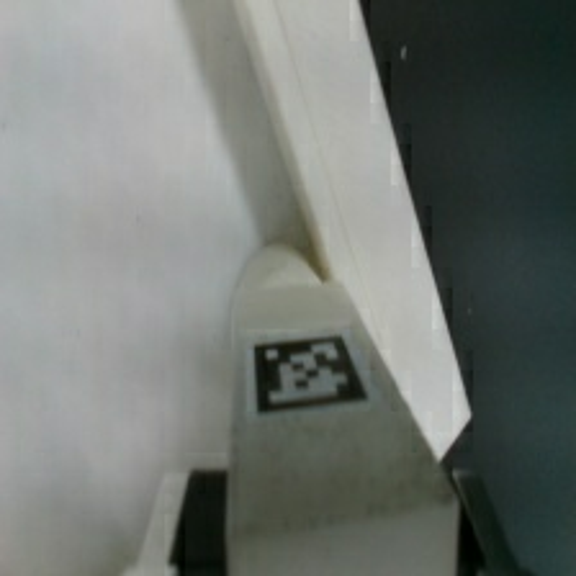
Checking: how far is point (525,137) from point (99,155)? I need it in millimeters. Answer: 157 millimeters
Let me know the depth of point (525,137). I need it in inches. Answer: 6.3 inches
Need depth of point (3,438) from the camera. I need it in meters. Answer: 0.132 meters
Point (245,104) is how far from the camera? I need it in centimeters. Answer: 13.6 centimeters
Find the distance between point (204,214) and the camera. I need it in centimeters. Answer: 13.7 centimeters
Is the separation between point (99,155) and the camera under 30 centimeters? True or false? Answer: true
